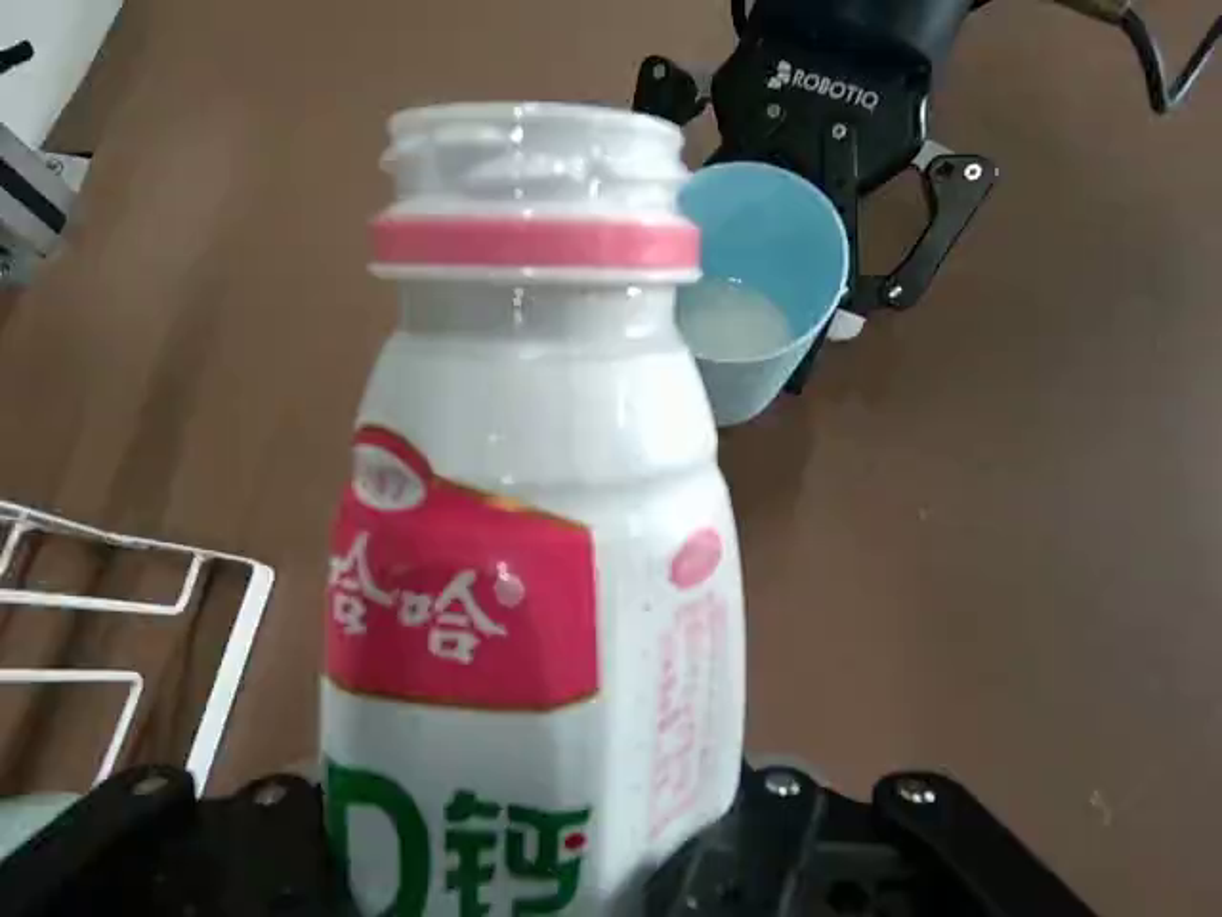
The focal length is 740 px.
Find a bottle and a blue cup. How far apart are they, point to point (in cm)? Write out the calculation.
Bottle: pixel (531, 679), depth ≈ 7.9 cm
Blue cup: pixel (774, 243), depth ≈ 28.6 cm
Difference in the image plane ≈ 13.0 cm
Depth difference = 28.6 - 7.9 = 20.7 cm
Straight-line distance = √(difference in the image plane² + depth difference²) = √(13.0² + 20.7²) = 24.4 cm
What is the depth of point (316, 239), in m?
0.35
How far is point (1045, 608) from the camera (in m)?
0.29
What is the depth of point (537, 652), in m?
0.08
